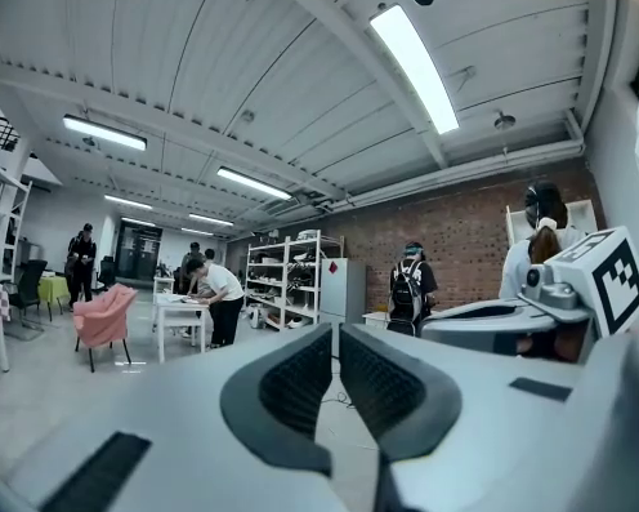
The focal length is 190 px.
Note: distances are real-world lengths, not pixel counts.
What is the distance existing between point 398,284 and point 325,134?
1920 mm

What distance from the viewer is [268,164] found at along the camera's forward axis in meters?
2.58

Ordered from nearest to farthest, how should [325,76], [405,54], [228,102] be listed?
[405,54], [325,76], [228,102]

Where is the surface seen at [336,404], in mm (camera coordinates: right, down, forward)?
(156, 1538, 1790)

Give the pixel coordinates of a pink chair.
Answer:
(103, 316)

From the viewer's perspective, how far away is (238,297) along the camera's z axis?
265.7 centimetres

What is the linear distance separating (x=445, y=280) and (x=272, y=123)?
2.98 metres

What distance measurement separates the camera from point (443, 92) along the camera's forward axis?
0.94m

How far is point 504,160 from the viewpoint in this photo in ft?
4.84

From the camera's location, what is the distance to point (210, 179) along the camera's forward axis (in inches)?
135.72

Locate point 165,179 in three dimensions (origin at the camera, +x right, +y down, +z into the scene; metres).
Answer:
(-3.152, -1.438, 3.213)

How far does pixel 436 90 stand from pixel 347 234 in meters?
2.87

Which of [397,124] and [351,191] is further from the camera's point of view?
[351,191]

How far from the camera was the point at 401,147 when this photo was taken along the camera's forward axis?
218.0 cm

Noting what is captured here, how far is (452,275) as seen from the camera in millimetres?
2277

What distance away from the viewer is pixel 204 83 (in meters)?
1.31

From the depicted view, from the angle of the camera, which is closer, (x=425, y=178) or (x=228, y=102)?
(x=228, y=102)

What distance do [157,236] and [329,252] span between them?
18.515 feet
